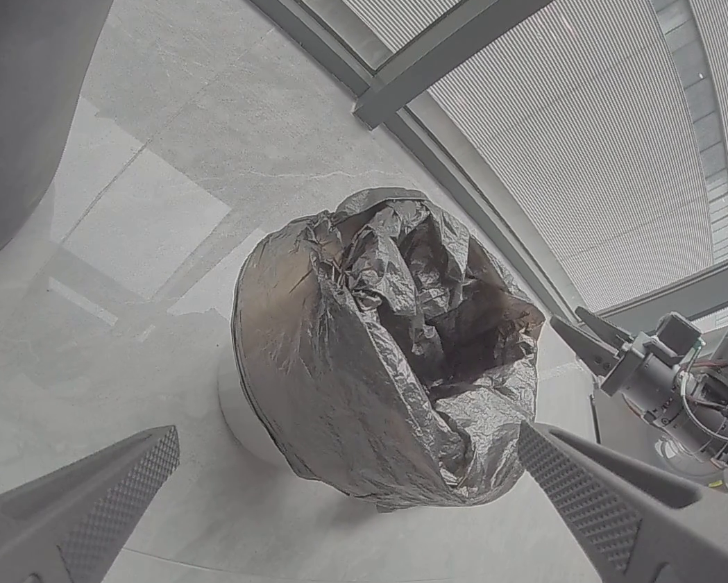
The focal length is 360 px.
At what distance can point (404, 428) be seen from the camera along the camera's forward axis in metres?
0.18

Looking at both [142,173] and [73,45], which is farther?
[142,173]

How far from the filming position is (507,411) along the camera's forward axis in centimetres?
24.7

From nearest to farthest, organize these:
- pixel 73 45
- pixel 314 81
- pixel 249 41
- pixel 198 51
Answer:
1. pixel 73 45
2. pixel 198 51
3. pixel 249 41
4. pixel 314 81

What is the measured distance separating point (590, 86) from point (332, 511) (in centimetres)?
105.7

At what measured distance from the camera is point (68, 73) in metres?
0.15

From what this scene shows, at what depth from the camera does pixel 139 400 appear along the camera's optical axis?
28.9 centimetres

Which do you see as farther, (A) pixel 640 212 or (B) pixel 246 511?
(A) pixel 640 212

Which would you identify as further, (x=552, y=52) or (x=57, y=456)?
(x=552, y=52)

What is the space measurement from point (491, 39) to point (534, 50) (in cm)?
21.4

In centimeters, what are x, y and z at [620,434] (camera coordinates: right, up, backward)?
(113.4, -65.6, -135.9)

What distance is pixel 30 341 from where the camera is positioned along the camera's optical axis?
228 millimetres

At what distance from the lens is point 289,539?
0.34 meters

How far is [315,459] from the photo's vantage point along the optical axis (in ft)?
0.70

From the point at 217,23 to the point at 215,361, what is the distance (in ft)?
1.95

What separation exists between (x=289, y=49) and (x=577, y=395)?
62.47 inches

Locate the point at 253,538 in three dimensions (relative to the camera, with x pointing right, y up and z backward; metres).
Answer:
(-0.106, -0.250, -0.315)

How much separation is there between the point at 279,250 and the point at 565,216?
117.9 cm

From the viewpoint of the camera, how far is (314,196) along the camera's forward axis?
1.828 ft

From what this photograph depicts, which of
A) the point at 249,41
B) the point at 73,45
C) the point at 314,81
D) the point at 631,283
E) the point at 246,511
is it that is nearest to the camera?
the point at 73,45

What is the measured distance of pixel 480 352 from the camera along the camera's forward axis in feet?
1.06

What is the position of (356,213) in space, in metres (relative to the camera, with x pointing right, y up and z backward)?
(-0.005, 0.050, -0.226)

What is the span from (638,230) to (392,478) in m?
1.37
